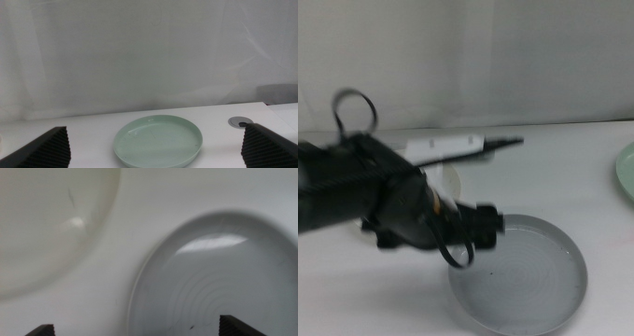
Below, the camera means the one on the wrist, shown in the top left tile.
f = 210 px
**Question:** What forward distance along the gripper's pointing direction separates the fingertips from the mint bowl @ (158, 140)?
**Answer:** approx. 28.6 centimetres

